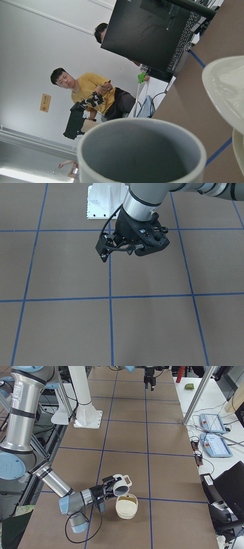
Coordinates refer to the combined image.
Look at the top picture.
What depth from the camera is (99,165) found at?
0.140 m

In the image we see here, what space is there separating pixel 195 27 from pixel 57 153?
38.96 inches

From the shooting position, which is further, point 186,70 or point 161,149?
point 186,70

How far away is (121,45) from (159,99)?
1.704 feet

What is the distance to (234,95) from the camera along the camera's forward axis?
0.444 feet

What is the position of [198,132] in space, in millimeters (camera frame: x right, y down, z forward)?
(215, 117, 499)

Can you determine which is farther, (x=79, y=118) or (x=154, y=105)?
(x=79, y=118)

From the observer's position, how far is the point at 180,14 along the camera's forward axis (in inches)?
29.93

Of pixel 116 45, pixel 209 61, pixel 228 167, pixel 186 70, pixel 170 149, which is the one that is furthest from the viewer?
pixel 116 45

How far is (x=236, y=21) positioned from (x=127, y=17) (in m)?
0.395

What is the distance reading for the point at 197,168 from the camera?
0.334 ft

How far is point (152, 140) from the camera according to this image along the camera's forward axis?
0.497ft

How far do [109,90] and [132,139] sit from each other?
1.959 meters

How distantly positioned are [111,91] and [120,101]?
0.207m

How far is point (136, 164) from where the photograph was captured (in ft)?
0.518

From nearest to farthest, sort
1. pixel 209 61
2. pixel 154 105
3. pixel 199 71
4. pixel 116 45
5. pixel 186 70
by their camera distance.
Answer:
pixel 209 61 < pixel 199 71 < pixel 186 70 < pixel 116 45 < pixel 154 105

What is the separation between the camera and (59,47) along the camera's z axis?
8.772 feet

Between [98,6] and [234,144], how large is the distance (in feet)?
8.286

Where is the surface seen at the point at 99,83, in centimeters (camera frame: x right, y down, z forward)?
(-28.3, -8.3, 212.2)

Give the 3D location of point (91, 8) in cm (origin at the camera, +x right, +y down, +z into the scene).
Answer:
(-41.9, -112.0, 239.7)

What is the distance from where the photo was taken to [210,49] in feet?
1.888

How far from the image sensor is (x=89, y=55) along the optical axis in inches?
107.48

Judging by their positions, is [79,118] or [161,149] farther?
[79,118]
